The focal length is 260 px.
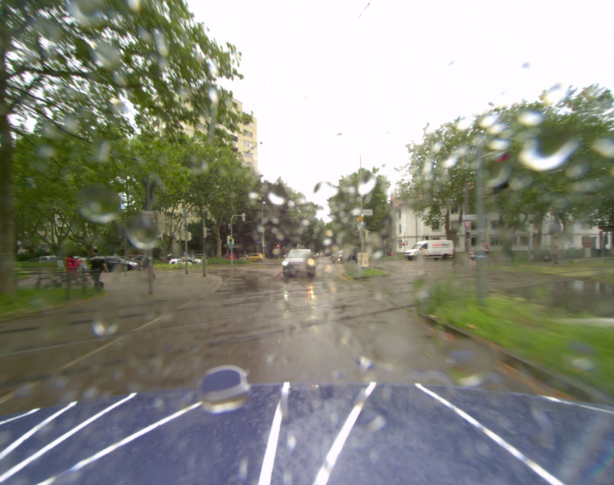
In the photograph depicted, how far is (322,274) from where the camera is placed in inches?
628

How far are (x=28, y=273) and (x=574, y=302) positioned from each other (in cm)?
1758

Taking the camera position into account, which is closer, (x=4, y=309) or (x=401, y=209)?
(x=4, y=309)

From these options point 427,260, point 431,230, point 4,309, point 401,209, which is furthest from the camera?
point 401,209

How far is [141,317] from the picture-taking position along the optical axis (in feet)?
20.9

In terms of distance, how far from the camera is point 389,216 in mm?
66739

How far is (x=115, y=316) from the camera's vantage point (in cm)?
640

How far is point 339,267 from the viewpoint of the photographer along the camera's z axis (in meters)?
20.5

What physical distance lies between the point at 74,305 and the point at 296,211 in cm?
4933

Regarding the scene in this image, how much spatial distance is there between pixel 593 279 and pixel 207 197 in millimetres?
35637

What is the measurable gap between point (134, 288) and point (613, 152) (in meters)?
38.2

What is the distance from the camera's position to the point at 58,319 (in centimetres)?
623

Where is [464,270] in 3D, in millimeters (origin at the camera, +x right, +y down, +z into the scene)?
(3363, 614, 5790)

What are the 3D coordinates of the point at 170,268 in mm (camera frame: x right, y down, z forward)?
(-13011, 2413, 23210)

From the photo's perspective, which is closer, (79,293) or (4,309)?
(4,309)

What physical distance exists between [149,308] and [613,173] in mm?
35278

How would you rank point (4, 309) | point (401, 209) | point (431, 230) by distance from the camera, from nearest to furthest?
point (4, 309), point (431, 230), point (401, 209)

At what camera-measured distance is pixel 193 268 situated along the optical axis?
23165 mm

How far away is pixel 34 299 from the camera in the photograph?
765cm

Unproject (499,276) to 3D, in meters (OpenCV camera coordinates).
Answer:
(9.70, 1.75, 13.76)

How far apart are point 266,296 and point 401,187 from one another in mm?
35722

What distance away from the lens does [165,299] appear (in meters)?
8.81

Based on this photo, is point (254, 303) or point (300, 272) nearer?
point (254, 303)
